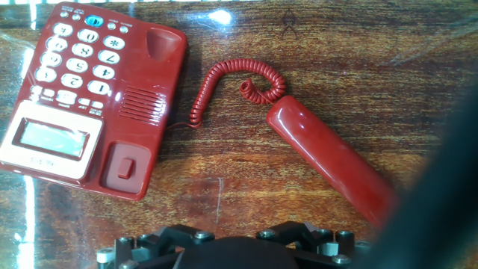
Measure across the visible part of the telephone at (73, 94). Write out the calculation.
Real size ≈ 16.4 cm
Opposite edges: (23, 80), (166, 120)
Apparent size = √((166 - 23)² + (120 - 80)²) = 148 px
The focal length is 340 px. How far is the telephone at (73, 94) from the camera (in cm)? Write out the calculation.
Distance from the camera = focal length · real size / apparent size = 340 · 16.4 / 148 = 37.7 cm
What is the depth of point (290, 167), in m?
0.423
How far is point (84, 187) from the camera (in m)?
0.362
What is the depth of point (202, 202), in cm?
42.1
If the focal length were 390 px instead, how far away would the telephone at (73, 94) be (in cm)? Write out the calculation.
Distance from the camera = focal length · real size / apparent size = 390 · 16.4 / 148 = 43.2 cm
